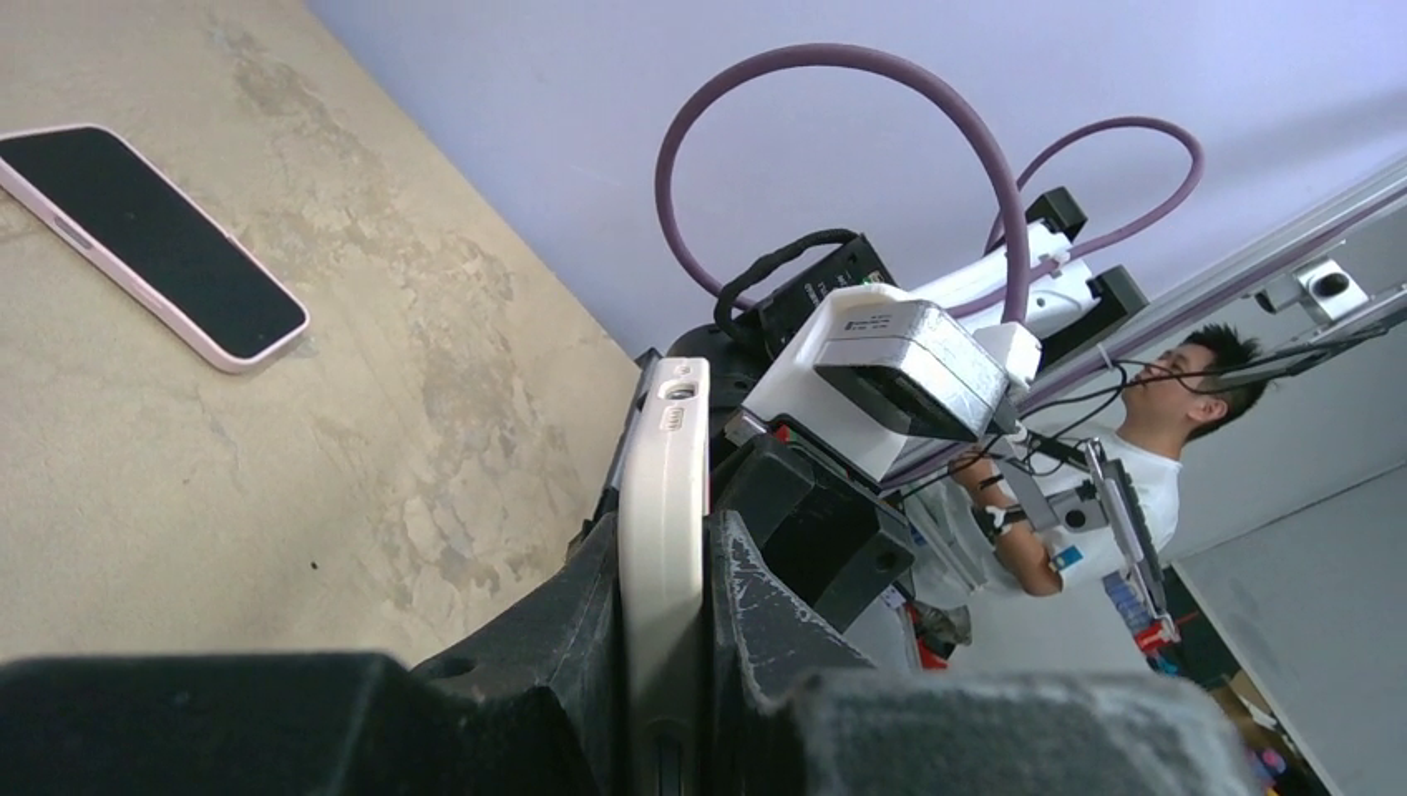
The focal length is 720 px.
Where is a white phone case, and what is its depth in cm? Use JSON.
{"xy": [666, 460], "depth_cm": 10.7}
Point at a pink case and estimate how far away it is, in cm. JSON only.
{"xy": [55, 219], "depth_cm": 34.7}
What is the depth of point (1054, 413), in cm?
89.5
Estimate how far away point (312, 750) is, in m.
0.031
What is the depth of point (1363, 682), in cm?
232.2
